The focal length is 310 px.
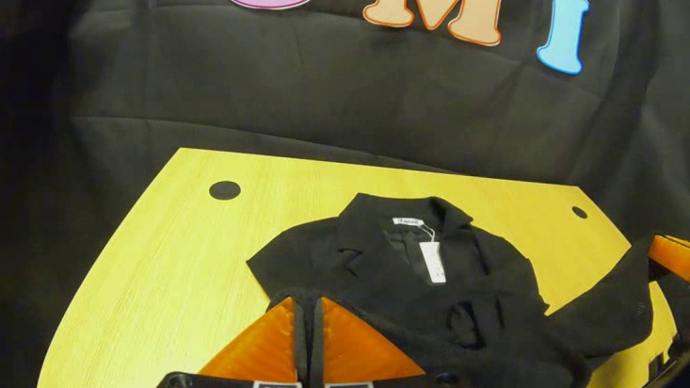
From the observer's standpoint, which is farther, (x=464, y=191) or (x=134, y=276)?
(x=464, y=191)

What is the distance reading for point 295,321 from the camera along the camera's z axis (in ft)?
0.388

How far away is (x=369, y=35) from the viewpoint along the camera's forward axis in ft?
1.804

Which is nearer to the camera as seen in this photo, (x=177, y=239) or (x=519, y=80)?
(x=177, y=239)

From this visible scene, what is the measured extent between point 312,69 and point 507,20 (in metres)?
0.484

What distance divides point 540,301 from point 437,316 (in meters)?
0.157

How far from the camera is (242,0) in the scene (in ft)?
1.630

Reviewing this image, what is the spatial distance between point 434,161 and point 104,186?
0.968 meters

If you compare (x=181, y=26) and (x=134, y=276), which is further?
(x=181, y=26)

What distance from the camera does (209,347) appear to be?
0.745 feet

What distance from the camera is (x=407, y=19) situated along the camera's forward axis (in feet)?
1.710

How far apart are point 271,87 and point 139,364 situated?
64.0cm

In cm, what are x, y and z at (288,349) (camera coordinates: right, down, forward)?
(-2.0, 6.8, 9.8)

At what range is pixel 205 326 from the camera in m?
0.247

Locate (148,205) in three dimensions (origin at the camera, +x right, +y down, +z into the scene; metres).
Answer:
(-0.292, 0.025, 0.376)

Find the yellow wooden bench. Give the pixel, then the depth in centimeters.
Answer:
(163,273), 28.8 centimeters

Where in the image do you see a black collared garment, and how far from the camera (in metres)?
(426, 292), 0.332 metres

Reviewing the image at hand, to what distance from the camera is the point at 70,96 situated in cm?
50.5

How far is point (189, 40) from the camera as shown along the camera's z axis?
54.0 cm
